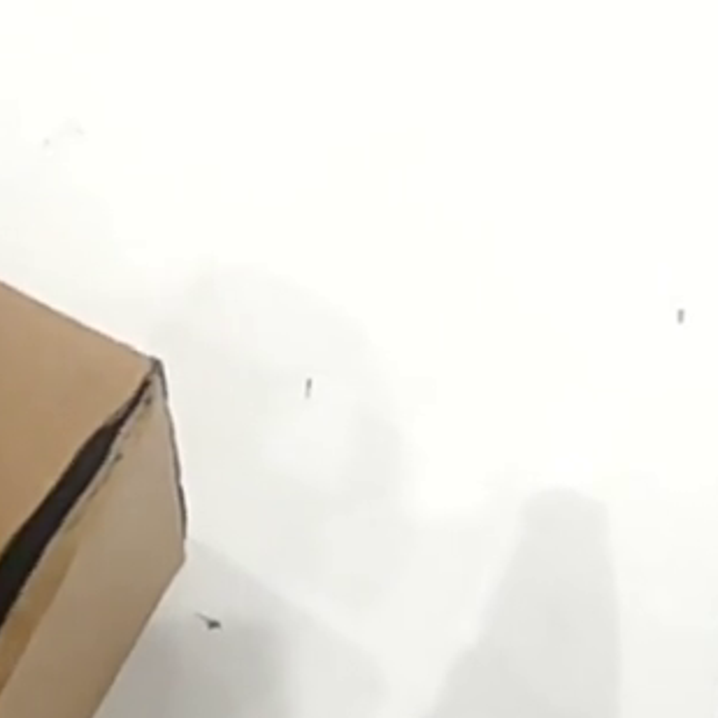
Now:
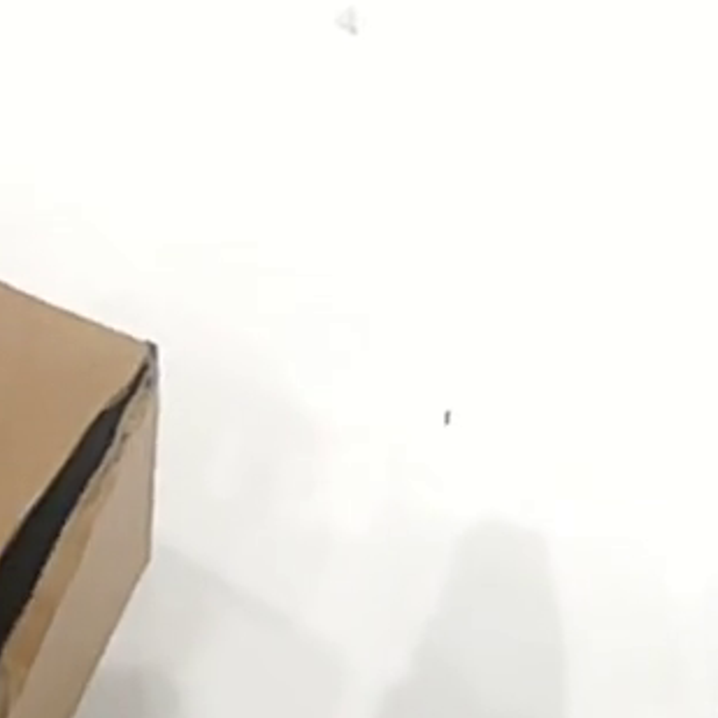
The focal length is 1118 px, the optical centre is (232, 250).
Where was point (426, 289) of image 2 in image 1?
[647, 177]
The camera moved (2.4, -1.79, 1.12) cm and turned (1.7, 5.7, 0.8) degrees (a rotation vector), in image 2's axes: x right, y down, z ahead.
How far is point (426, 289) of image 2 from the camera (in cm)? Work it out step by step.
Match in image 1: (647, 177)
Lens distortion: small
Corrected for the turn = (647, 177) rotated by (-1.7, -5.7, -0.8) degrees = (523, 207)
Shift in x = 523 - 426 = 97 px
Pixels from centre = 523 - 232 = 291 px
Depth = (focal length * move right - pixels from centre * move ahead) / shift = (1118 * 2.4 - 291 * 1.12) / 97 = (2683.2 - 325.92) / 97 = 2357.28 / 97 = 24.3 cm
